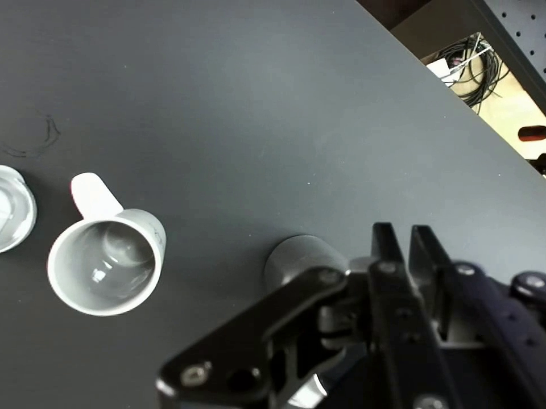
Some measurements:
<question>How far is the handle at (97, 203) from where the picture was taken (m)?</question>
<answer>0.362</answer>
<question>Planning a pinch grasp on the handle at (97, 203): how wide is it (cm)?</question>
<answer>4.6</answer>
